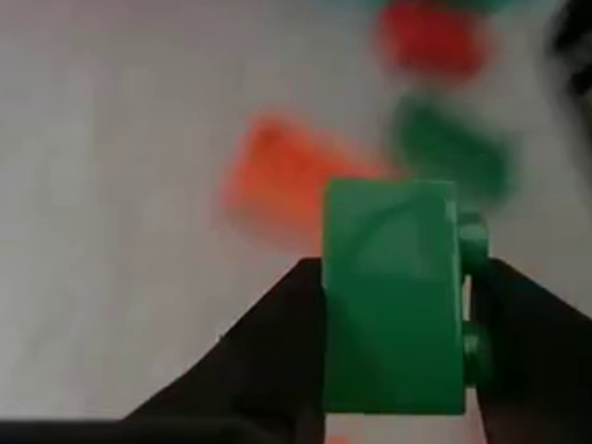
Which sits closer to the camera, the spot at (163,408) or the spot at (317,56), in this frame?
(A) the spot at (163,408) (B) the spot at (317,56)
(A)
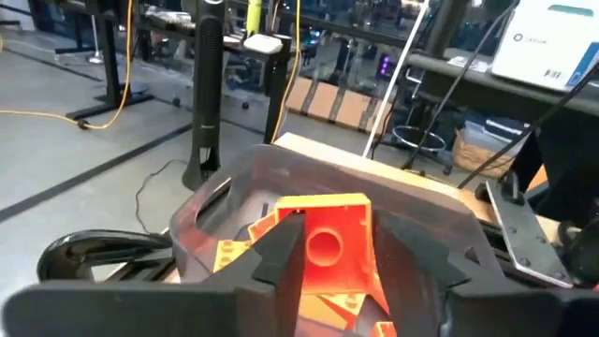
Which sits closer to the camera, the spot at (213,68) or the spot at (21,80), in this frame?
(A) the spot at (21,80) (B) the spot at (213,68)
(B)
